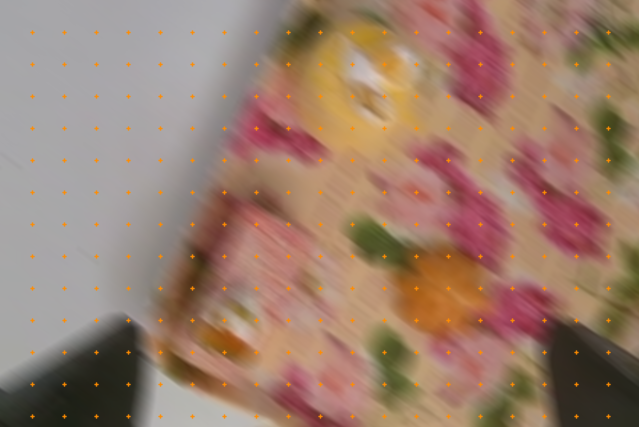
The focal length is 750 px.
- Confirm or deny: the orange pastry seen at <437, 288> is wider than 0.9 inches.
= Yes
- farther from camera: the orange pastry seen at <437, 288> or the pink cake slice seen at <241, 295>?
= orange pastry
